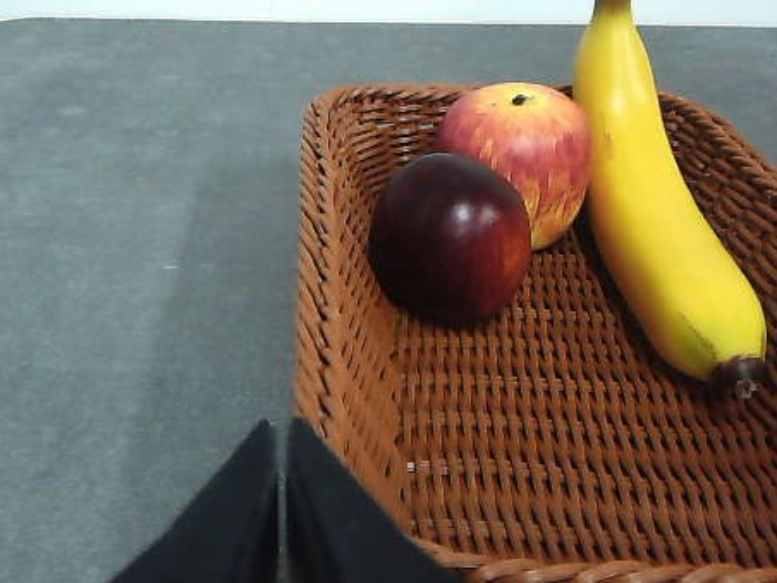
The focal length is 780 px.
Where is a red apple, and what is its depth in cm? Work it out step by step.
Pixel: (520, 150)
Endpoints: (474, 90), (579, 203)
Size in pixels = √((579 - 474)² + (203 - 90)²) = 154 px
Real size ≈ 6.9 cm
Distance from the camera = focal length · real size / size in pixels = 780 · 6.9 / 154 = 34.9 cm
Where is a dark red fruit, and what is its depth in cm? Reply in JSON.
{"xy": [451, 234], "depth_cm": 29.1}
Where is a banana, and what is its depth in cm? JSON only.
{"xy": [648, 186], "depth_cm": 32.9}
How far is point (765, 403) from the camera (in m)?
0.277
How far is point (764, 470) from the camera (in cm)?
26.0
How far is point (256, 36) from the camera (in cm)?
67.0
